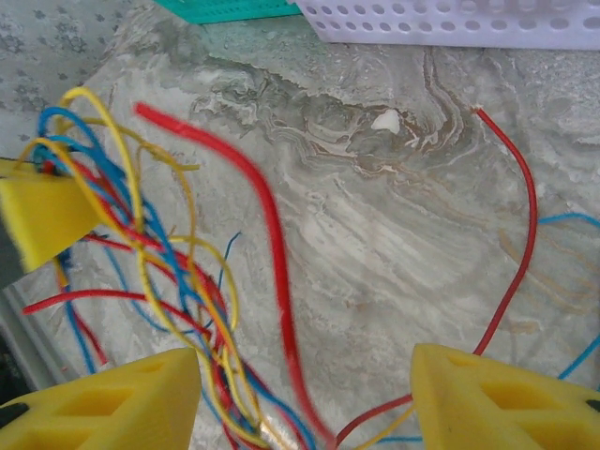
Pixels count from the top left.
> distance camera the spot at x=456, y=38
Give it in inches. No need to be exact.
9 inches.
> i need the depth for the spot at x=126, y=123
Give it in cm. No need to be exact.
44 centimeters.
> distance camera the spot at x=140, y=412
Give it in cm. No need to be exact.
6 centimeters.
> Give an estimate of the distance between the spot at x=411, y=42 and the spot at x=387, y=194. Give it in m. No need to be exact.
0.12 meters.
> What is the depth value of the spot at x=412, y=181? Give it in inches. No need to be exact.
9 inches.
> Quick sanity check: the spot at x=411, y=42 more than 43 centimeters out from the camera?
No.
